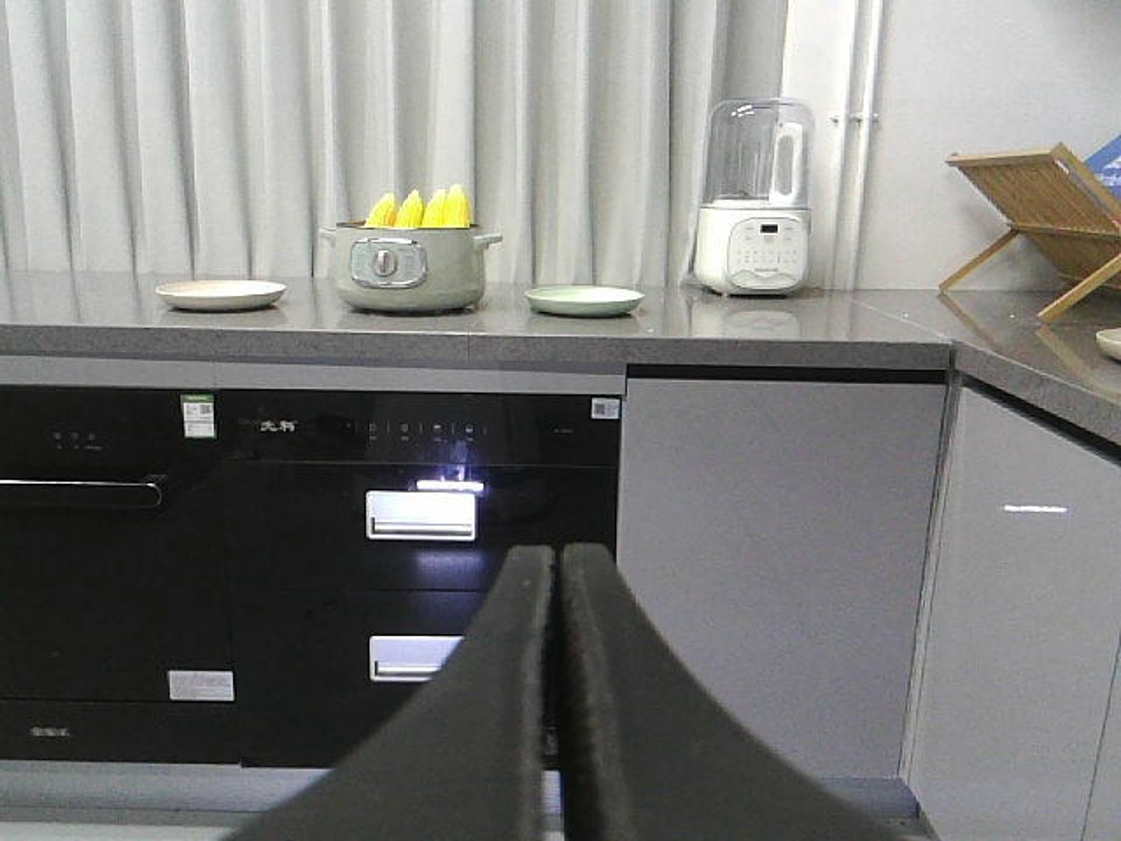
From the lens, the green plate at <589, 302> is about 136.1 cm away.
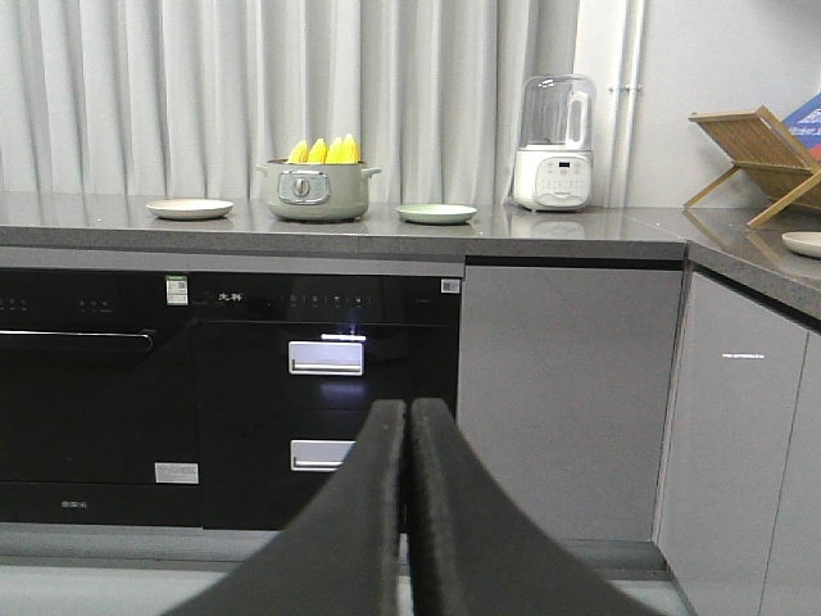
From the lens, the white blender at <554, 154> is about 171.4 cm away.
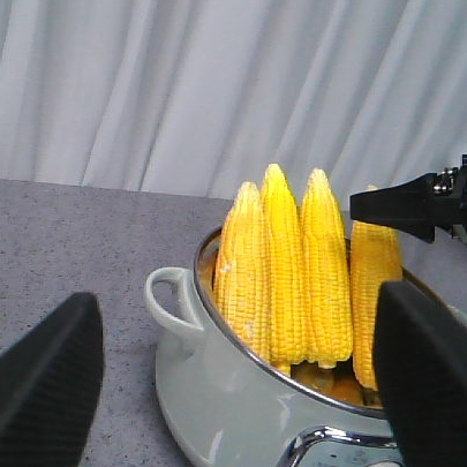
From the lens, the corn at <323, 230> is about 53.1 cm away.
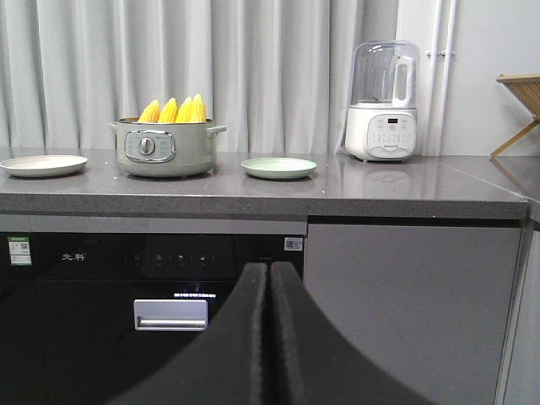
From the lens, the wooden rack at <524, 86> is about 131.9 cm away.
